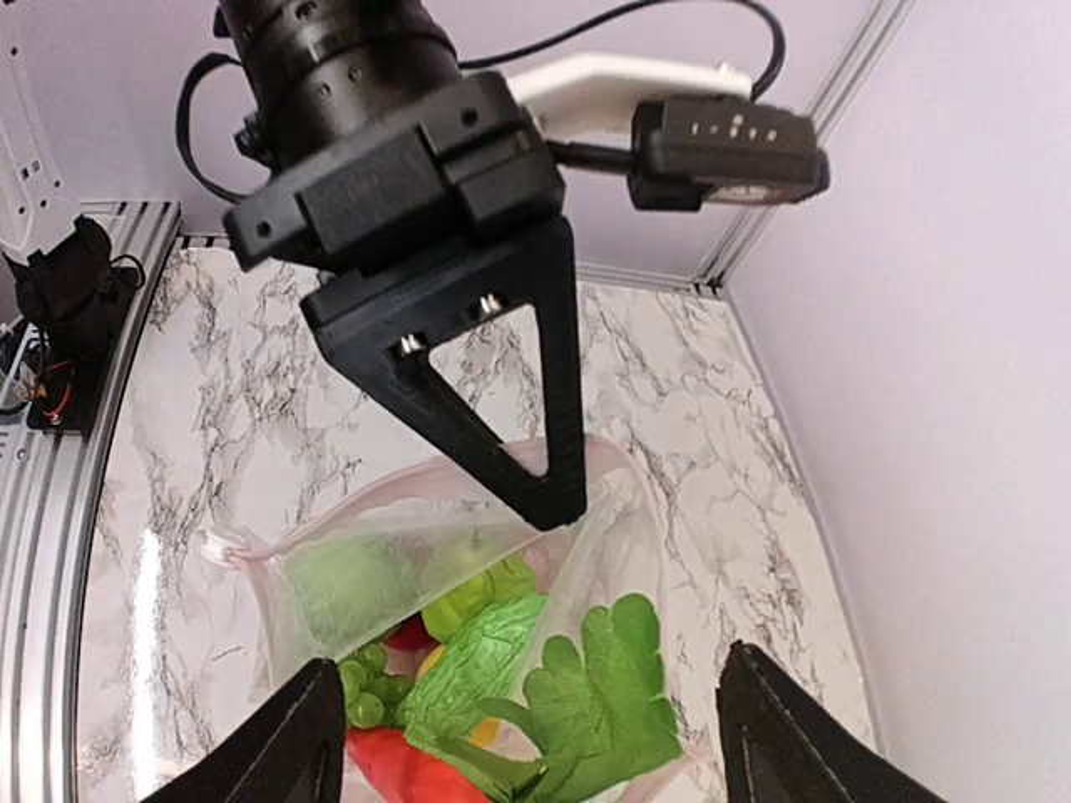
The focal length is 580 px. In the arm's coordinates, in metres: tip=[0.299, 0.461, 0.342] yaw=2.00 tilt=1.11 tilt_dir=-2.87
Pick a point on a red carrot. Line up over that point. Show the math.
Red carrot: at (404, 773)
Going straight down, the gripper lands at: (405, 732)
Offset right in the image ≈ -0.008 m
Offset up in the image ≈ -0.020 m
Image right, in the arm's axes = (cos(yaw), sin(yaw)) = (cos(2.00), sin(2.00)) = (-0.416, 0.909)
Image up, in the arm's axes = (-sin(yaw), cos(yaw)) = (-0.909, -0.416)
Move = offset right · image right + offset up · image up = -0.008 · (-0.416, 0.909) + (-0.020) · (-0.909, -0.416) = (0.022, 0.001) m
New position = tip + move = (0.299, 0.461) + (0.022, 0.001) = (0.321, 0.462) m
Distance to move = √(0.022² + 0.001²) = 0.022 m
Lined up before moving (within 0.02 m)? 0.022 ≥ 0.02, so no
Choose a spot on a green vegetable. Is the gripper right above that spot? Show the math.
Green vegetable: at (511, 577)
Going straight down, the gripper lands at: (405, 732)
Offset right in the image ≈ 0.051 m
Offset up in the image ≈ 0.085 m
Image right, in the arm's axes = (cos(yaw), sin(yaw)) = (cos(2.00), sin(2.00)) = (-0.416, 0.909)
Image up, in the arm's axes = (-sin(yaw), cos(yaw)) = (-0.909, -0.416)
Move = offset right · image right + offset up · image up = 0.051 · (-0.416, 0.909) + 0.085 · (-0.909, -0.416) = (-0.098, 0.011) m
New position = tip + move = (0.299, 0.461) + (-0.098, 0.011) = (0.201, 0.472) m
Distance to move = √((-0.098)² + 0.011²) = 0.099 m
Lined up (within 0.02 m)? 0.099 ≥ 0.02, so no
